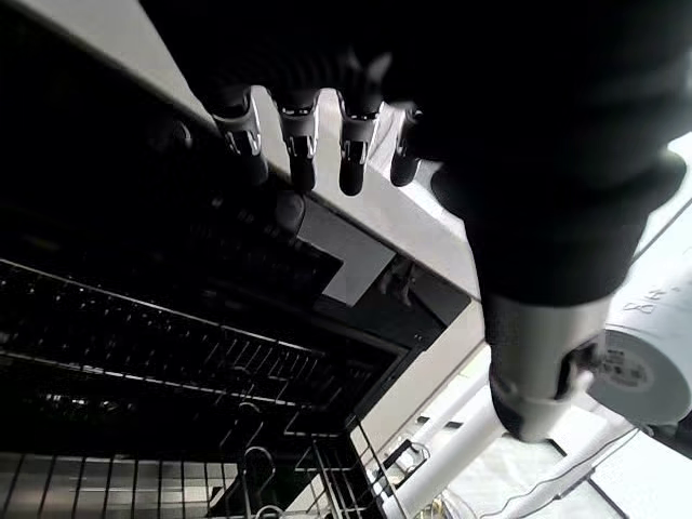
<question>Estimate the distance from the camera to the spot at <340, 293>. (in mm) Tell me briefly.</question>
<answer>I'd say 334 mm.</answer>
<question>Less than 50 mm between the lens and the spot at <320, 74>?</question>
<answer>no</answer>
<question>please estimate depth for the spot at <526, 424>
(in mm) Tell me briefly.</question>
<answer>Its depth is about 101 mm.</answer>
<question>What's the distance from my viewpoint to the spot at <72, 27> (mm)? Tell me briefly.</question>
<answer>156 mm or so.</answer>
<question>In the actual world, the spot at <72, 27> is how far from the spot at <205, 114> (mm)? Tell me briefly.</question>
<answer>Roughly 66 mm in a straight line.</answer>
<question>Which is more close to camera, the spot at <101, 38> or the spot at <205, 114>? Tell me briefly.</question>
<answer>It looks like the spot at <101, 38> is nearer.</answer>
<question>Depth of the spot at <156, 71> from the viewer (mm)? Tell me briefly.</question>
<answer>Around 179 mm.</answer>
